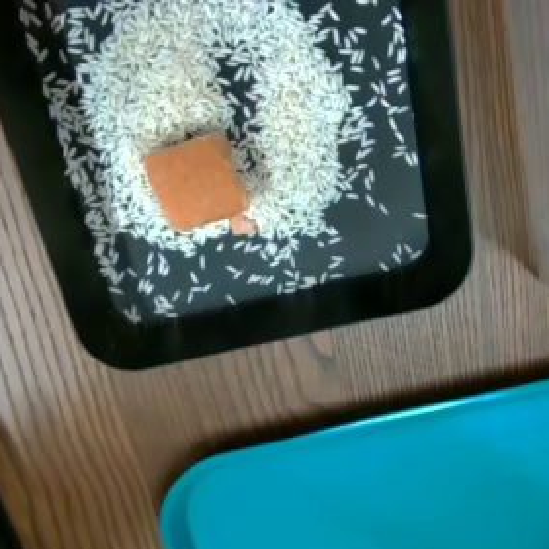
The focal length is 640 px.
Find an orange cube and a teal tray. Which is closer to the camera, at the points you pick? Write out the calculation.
Orange cube: pixel (198, 186), depth ≈ 28.2 cm
Teal tray: pixel (376, 538), depth ≈ 39.3 cm
Compare the depths: 28.2 < 39.3
Closer to the camera: orange cube
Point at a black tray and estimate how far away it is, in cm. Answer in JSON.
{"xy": [149, 342], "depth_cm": 32.5}
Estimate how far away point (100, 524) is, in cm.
37.2
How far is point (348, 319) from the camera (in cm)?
32.3
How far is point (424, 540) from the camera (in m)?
0.397
